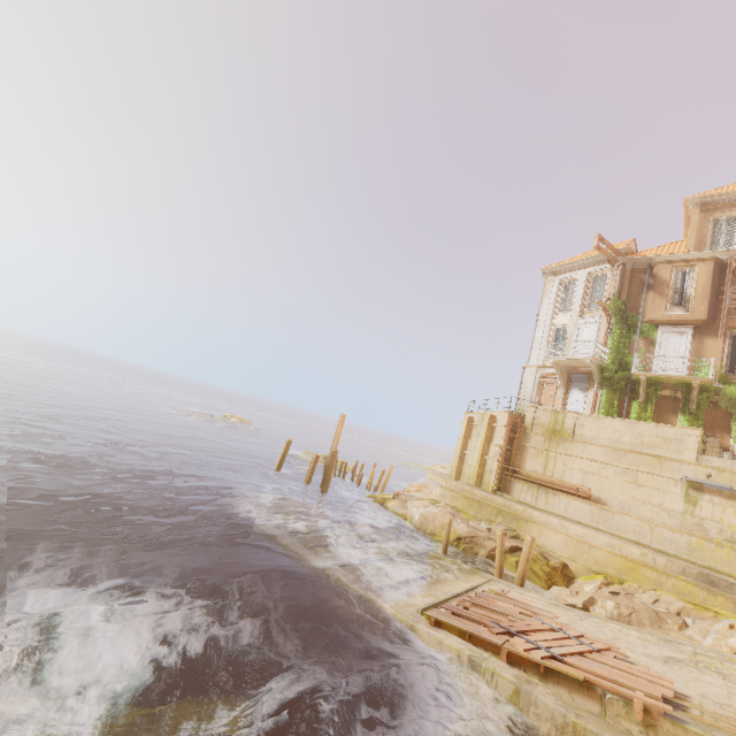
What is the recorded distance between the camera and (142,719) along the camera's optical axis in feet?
19.5

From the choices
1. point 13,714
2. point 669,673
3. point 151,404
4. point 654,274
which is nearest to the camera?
point 13,714

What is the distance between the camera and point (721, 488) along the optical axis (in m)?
15.3

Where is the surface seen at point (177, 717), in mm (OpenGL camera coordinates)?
(-3055, -5602, -5906)

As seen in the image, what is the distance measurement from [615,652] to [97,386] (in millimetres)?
73456

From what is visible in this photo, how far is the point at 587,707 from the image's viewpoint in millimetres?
7590

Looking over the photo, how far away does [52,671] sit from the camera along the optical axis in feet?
20.7

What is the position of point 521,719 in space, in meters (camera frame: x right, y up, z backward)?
(3.18, -7.28, -7.62)

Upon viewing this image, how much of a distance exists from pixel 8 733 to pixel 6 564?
6244 mm

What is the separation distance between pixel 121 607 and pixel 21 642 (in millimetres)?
2077

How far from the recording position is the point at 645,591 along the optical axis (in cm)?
1424

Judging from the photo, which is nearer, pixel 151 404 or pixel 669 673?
pixel 669 673

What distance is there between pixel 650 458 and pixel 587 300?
13.7 m

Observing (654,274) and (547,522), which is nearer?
(547,522)

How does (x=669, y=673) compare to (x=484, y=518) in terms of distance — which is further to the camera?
(x=484, y=518)

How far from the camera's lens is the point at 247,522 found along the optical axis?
53.8 feet

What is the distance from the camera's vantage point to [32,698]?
572 cm

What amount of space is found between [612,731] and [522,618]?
12.2 feet

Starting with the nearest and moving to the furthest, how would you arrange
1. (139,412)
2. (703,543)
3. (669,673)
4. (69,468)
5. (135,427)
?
(669,673) → (703,543) → (69,468) → (135,427) → (139,412)

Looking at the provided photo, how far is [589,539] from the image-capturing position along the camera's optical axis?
54.7 ft

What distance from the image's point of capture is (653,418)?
22.2 meters

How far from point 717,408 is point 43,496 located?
32577mm

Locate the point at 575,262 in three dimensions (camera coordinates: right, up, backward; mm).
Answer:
(15961, 8091, -28297)
